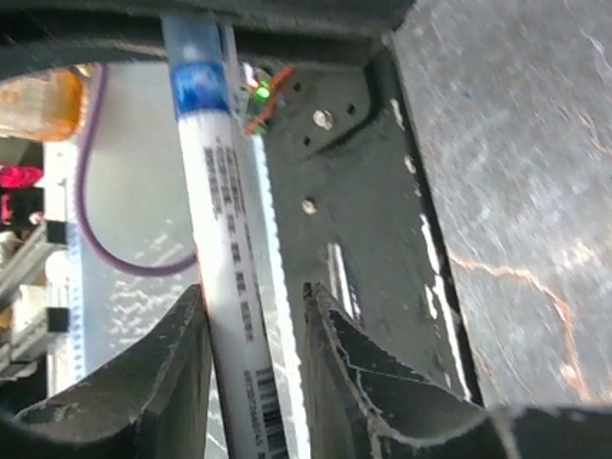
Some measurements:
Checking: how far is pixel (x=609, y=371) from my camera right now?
Pixel (x=609, y=371) sits about 246 millimetres away.
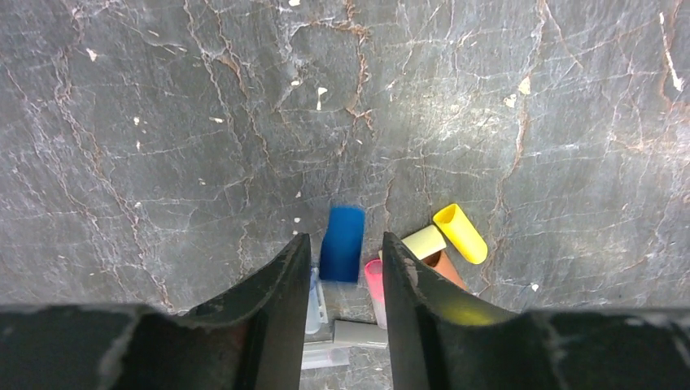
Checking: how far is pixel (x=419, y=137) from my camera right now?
Pixel (x=419, y=137) sits about 145 millimetres away.
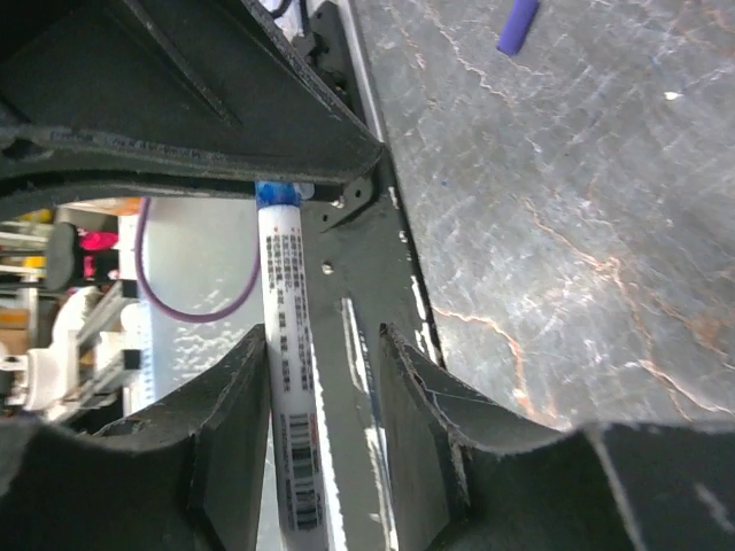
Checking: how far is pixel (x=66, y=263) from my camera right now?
Pixel (x=66, y=263) sits about 2114 millimetres away.
